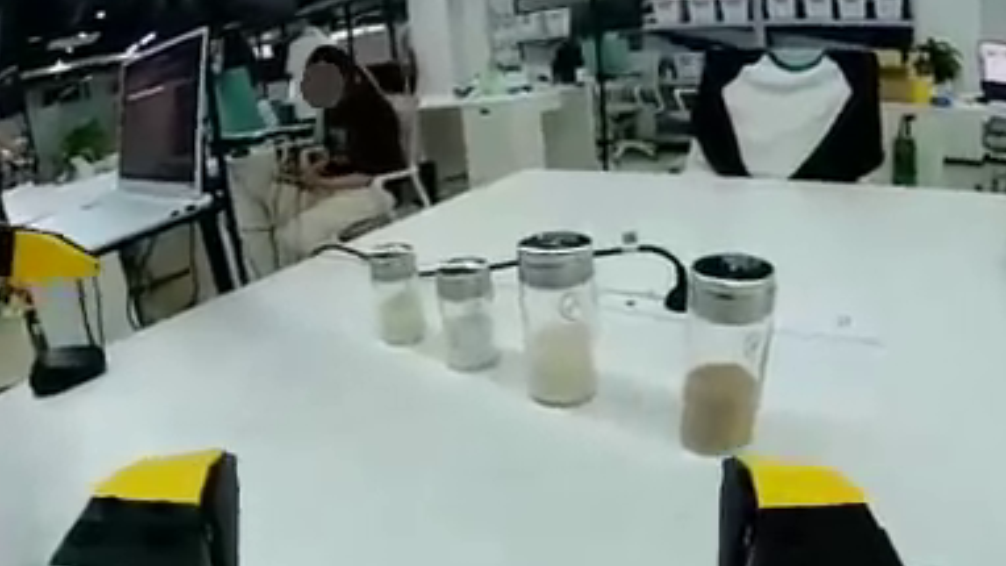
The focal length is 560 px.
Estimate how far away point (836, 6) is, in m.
3.725
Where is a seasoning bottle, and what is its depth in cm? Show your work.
Location: (556, 259)
Edge pixels: (523, 320), (594, 316)
Span in the image = √((594 - 523)² + (320 - 316)²) = 71 px
Actual span ≈ 5.1 cm
Distance = focal length × actual span / span in the image = 560 × 5.1 / 71 = 40.2 cm
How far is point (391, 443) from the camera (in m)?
0.374
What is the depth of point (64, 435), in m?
0.372
